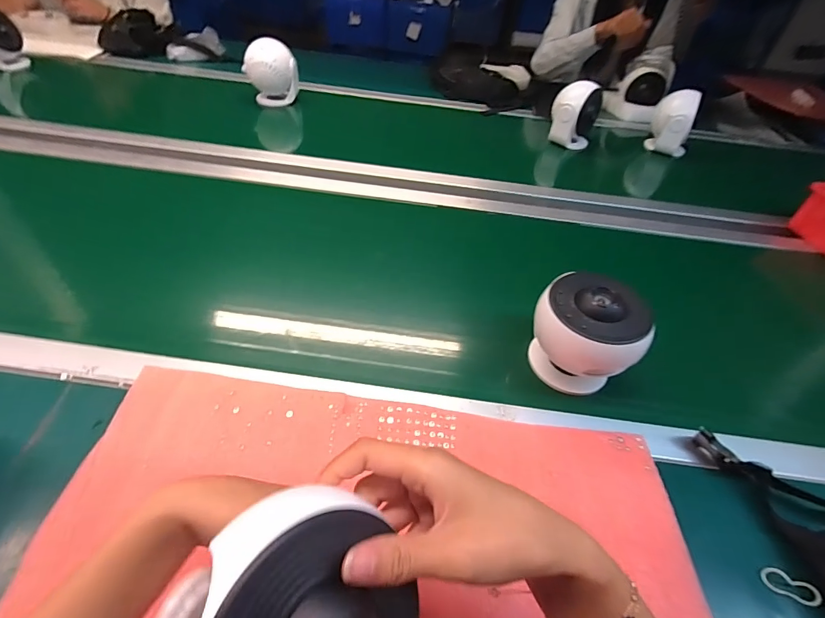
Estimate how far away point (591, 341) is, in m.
0.401
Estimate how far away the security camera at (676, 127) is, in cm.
100.1
